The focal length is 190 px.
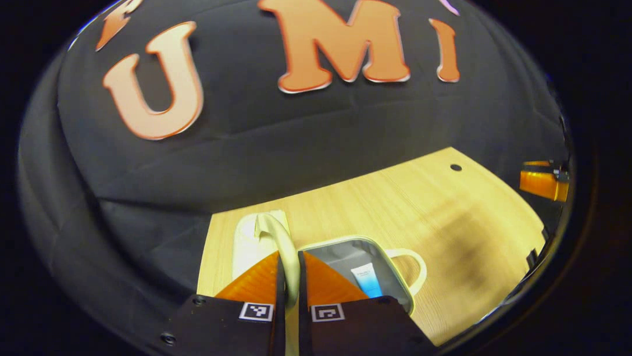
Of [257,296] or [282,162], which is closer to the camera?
[257,296]

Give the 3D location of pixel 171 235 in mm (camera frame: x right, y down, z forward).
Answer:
(-543, 260, 525)

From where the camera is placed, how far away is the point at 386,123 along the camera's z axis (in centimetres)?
50.7

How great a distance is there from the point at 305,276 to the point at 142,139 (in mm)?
535

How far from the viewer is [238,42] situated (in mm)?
261

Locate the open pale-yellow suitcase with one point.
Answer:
(386, 262)

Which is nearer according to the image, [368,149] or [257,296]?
[257,296]

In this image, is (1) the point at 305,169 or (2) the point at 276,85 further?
(1) the point at 305,169

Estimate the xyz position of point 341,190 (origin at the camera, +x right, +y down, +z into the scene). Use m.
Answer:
(0.087, 0.048, 0.623)

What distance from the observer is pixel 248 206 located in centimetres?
62.5

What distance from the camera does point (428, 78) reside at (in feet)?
1.438

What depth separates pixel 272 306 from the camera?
65mm

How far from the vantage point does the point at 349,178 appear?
2.038ft

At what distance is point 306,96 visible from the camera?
39.5cm

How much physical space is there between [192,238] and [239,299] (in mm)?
697

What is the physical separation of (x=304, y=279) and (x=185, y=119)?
44.6 centimetres

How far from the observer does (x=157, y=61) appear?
0.711ft

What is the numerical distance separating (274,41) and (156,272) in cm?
104.2
